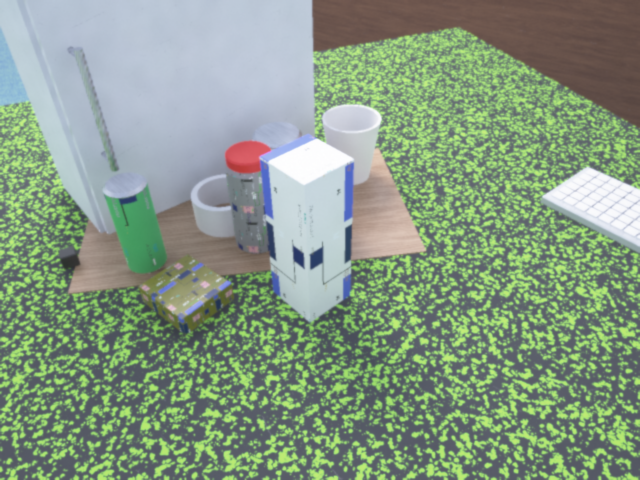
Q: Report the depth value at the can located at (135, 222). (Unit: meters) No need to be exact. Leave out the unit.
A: 0.67
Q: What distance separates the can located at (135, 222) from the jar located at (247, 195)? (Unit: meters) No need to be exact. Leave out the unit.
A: 0.14
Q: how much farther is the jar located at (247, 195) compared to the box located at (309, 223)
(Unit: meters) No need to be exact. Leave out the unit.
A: 0.12
